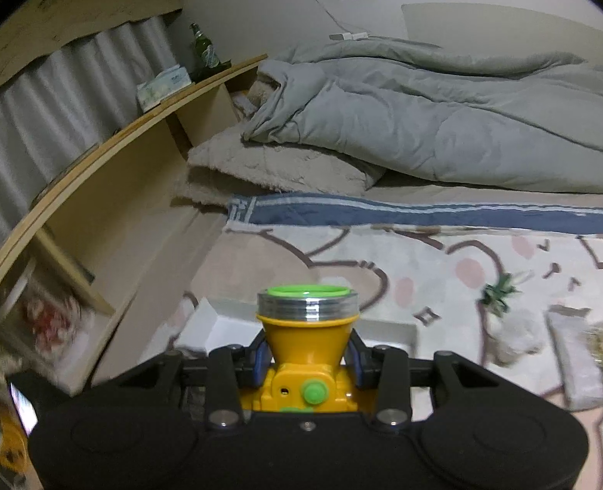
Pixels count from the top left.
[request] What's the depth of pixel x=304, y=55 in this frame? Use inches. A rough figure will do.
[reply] Approx. 28 in
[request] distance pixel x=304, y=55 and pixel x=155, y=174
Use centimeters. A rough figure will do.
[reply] Approx. 62 cm
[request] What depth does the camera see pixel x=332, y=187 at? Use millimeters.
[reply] Approx. 577 mm
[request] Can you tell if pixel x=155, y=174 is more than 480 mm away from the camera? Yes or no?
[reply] Yes
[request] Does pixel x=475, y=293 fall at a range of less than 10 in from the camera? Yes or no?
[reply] No
